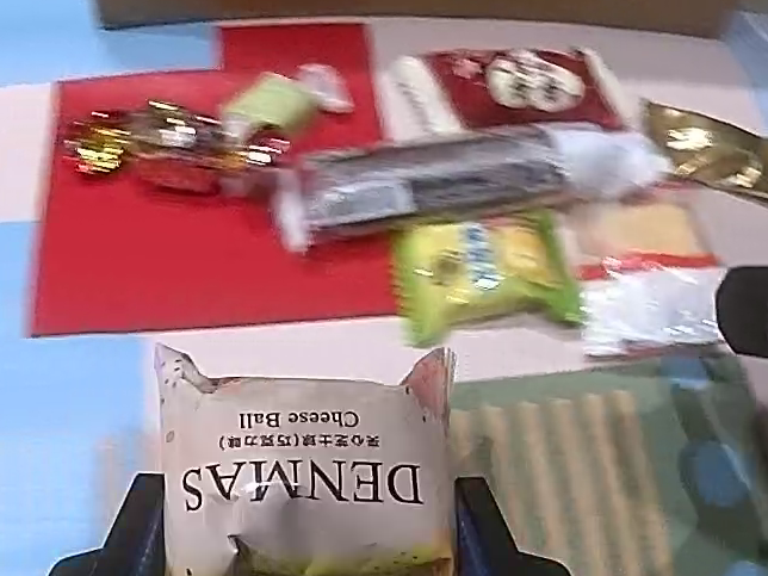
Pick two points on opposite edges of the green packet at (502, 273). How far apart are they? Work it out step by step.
Physical size ≈ 4.2 cm
Edges: (398, 288), (566, 264)
Apparent size = √((566 - 398)² + (288 - 264)²) = 170 px
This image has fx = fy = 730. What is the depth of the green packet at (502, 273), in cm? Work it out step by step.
Depth = focal length · physical size / apparent size = 730 · 4.2 / 170 = 18.0 cm
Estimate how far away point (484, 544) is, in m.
0.094
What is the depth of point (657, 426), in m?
0.161
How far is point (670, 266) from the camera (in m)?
0.167
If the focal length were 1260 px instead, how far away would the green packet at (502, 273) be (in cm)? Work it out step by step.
Depth = focal length · physical size / apparent size = 1260 · 4.2 / 170 = 31.1 cm
